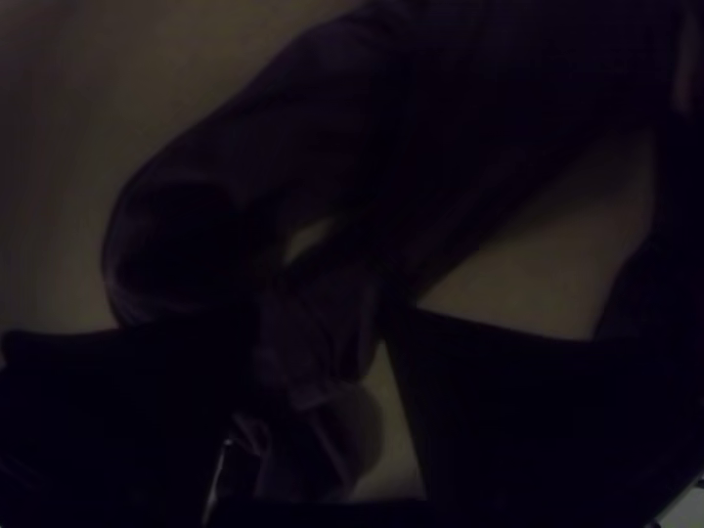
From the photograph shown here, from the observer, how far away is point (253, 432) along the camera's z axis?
0.11 metres

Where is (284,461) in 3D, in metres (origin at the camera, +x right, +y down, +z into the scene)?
(-0.024, 0.075, 0.110)

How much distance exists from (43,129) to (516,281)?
0.28m

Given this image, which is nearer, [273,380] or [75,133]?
[273,380]

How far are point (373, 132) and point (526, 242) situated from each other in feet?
0.27

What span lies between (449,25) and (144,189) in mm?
120

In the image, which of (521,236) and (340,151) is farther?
(521,236)

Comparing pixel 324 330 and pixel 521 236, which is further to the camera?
pixel 521 236

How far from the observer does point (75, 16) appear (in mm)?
115

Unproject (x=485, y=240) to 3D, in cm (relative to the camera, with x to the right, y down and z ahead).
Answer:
(5.1, -0.8, 12.1)

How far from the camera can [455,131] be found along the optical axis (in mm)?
99

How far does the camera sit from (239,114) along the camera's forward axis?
3.84 inches

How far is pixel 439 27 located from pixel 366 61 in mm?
30

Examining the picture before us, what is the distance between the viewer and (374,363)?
0.465ft

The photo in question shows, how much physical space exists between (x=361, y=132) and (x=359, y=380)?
0.10 meters

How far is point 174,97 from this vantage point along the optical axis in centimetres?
12.5

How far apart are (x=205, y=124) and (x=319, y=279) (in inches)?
3.04

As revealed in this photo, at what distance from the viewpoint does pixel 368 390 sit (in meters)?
0.14

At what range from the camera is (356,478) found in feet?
0.50

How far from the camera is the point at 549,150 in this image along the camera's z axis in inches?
3.92

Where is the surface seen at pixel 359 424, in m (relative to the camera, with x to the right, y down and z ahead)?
(0.005, 0.077, 0.148)
